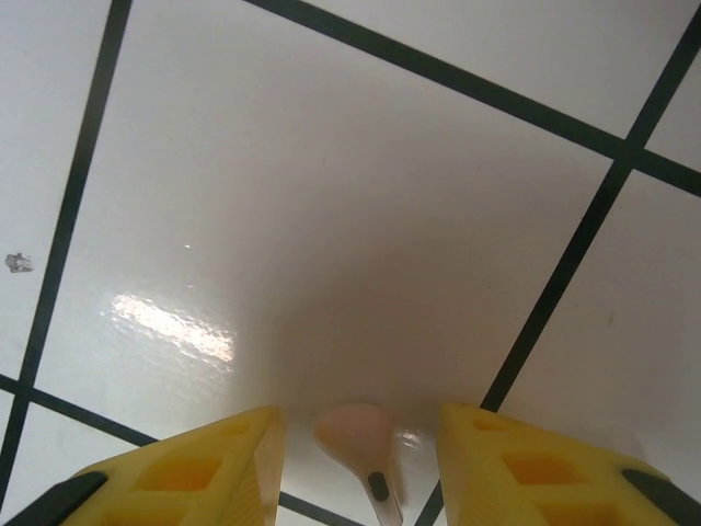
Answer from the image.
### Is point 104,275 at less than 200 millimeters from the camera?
yes

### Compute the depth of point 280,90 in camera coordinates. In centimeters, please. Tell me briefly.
From where the picture was taken, point 280,90 is about 8 centimeters away.

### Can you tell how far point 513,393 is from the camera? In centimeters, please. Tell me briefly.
Measured from the camera, point 513,393 is 9 centimeters away.

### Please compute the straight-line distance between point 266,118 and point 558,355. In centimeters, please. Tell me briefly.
The 3D distance between point 266,118 and point 558,355 comes to 8 centimeters.

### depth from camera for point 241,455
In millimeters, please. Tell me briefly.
From the lens, point 241,455 is about 68 millimeters away.

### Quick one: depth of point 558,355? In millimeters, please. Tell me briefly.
The camera sees point 558,355 at a depth of 90 millimeters.

